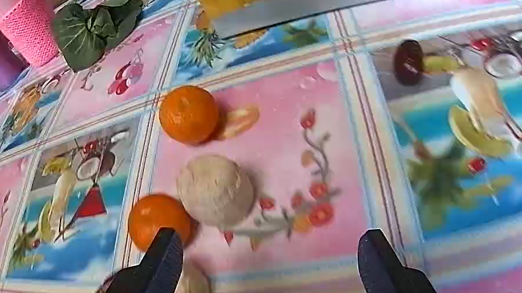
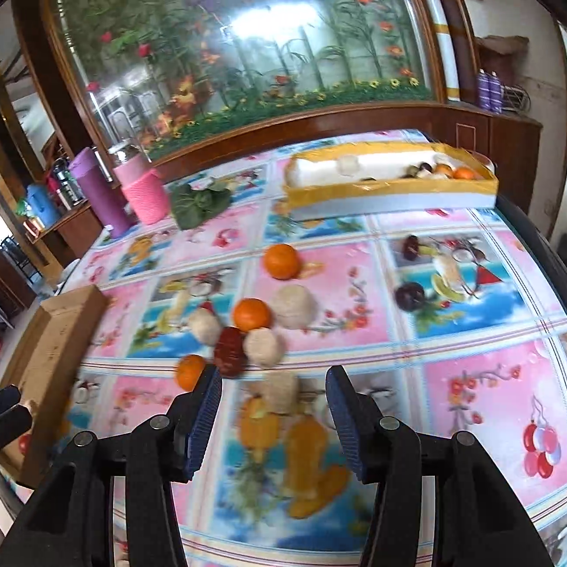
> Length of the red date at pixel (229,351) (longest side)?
Roughly 4.3 cm
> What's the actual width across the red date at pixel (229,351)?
Roughly 2.5 cm
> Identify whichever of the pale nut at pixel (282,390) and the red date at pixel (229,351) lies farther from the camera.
The red date
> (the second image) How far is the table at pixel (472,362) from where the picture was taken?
Roughly 15.6 cm
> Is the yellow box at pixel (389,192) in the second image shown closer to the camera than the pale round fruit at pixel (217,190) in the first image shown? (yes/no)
No
